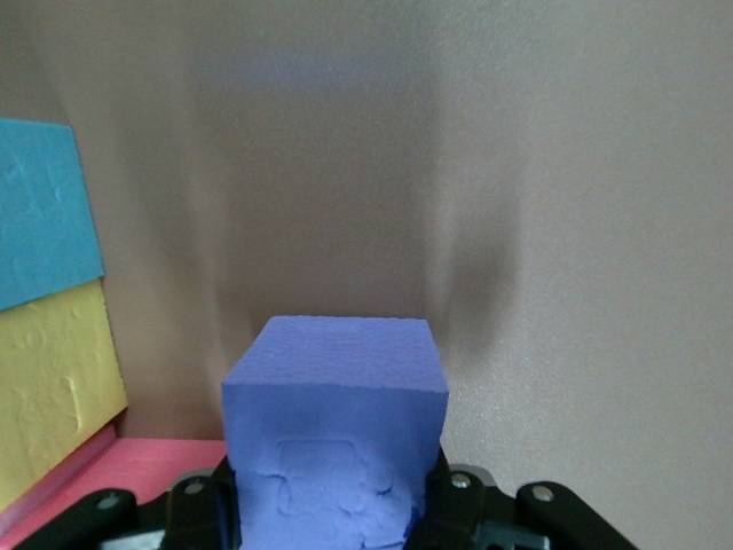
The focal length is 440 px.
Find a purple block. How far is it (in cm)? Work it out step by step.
Pixel: (337, 400)
Opposite edges: (226, 433), (440, 433)
Size in the image = 440 - 226 = 214 px
Physical size ≈ 5.6 cm
Depth = focal length * physical size / size in the image = 440 * 5.6 / 214 = 11.5 cm
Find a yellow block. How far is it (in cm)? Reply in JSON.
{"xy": [62, 390], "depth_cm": 16.0}
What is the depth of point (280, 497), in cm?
11.7
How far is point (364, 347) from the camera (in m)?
0.14
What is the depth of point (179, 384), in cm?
19.0
